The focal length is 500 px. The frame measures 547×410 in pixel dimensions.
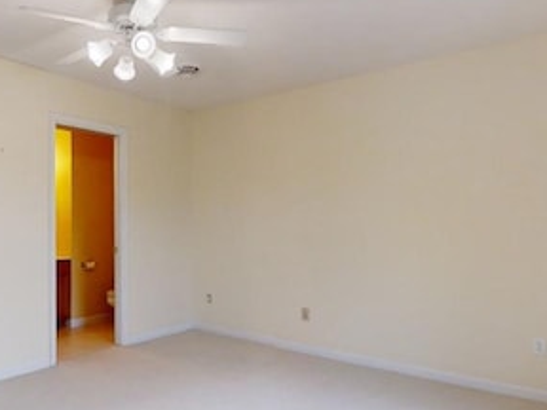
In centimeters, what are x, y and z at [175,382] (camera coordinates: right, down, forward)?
(-75, 134, 363)

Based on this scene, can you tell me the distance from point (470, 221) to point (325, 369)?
1.58 meters

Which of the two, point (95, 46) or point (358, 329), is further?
point (358, 329)

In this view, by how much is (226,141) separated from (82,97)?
164 centimetres

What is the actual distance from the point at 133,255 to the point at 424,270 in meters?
2.54

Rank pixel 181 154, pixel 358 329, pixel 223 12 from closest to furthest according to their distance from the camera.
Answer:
pixel 223 12 → pixel 358 329 → pixel 181 154

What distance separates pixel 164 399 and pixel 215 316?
2.06 m

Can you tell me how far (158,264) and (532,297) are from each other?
3.11 metres

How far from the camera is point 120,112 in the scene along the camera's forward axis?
4596 millimetres

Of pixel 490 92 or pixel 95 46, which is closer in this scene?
pixel 95 46

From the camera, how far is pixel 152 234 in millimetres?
4963

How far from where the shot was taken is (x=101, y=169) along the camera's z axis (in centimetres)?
576

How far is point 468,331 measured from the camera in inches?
160

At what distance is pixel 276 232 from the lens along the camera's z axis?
495 cm

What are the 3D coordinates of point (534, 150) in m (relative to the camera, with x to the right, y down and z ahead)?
(1.66, -0.35, 3.87)

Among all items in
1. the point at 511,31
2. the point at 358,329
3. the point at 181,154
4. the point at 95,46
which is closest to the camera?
the point at 95,46

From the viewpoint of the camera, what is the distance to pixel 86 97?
4216 millimetres

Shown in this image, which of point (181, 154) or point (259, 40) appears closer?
point (259, 40)

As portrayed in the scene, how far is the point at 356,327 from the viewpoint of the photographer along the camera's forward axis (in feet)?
14.8

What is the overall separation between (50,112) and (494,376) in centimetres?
390

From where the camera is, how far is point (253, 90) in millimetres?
4844

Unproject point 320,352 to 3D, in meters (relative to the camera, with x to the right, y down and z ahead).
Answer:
(0.36, 1.33, 4.65)

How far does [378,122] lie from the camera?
4449 millimetres
